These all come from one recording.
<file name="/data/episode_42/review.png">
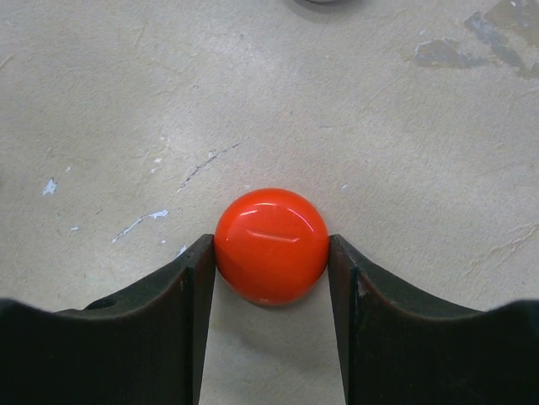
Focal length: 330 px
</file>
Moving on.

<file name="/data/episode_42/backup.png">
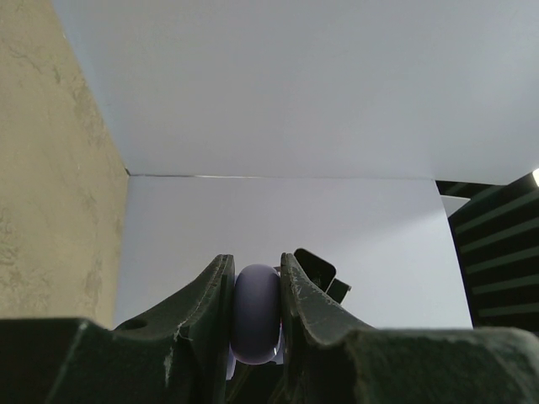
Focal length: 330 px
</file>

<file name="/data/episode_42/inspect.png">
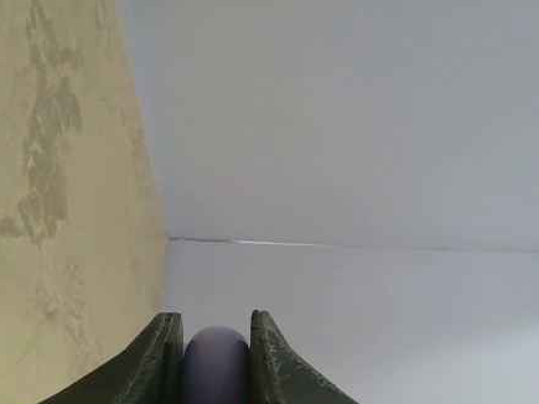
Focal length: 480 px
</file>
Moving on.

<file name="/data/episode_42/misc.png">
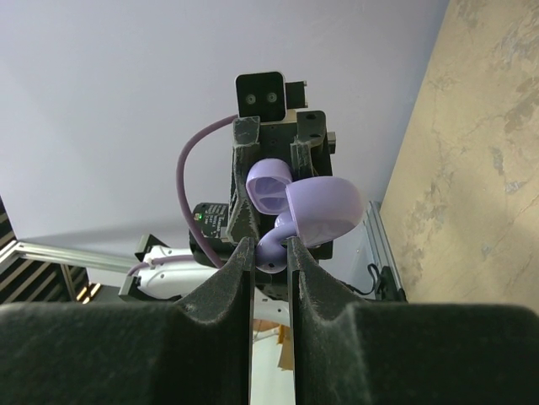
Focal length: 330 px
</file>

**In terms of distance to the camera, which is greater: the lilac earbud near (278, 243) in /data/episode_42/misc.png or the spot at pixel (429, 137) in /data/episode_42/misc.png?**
the spot at pixel (429, 137) in /data/episode_42/misc.png

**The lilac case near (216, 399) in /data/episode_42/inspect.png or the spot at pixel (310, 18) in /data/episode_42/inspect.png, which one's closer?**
the lilac case near (216, 399) in /data/episode_42/inspect.png

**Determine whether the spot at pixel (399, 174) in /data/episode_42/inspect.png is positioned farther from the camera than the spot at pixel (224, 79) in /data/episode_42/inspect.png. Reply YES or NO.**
YES

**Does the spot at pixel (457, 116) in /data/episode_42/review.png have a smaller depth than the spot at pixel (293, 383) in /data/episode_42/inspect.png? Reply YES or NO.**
NO

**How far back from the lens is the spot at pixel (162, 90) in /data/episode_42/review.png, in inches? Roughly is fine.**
6in

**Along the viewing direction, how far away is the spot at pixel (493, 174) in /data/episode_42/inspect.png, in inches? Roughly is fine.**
33in

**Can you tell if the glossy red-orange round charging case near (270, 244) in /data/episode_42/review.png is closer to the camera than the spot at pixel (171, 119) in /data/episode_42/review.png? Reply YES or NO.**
YES

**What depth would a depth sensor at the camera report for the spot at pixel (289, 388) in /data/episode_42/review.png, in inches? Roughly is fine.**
6in

